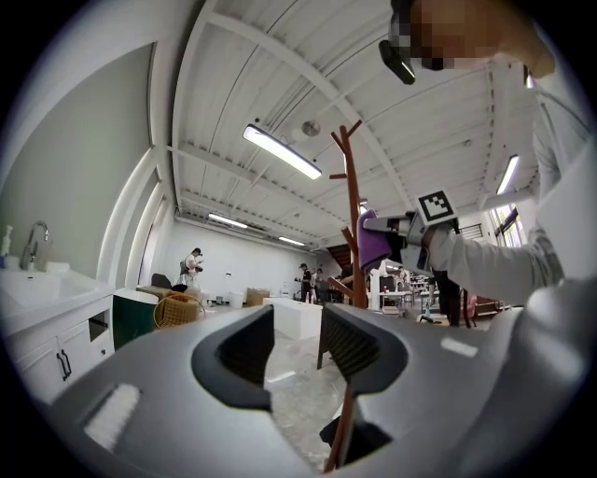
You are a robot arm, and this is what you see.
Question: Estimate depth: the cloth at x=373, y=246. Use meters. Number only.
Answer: 0.288

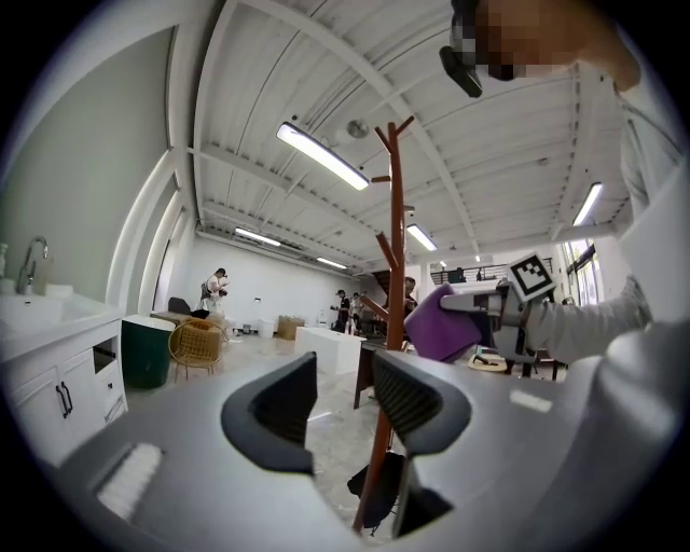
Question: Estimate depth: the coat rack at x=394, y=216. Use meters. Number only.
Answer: 0.377

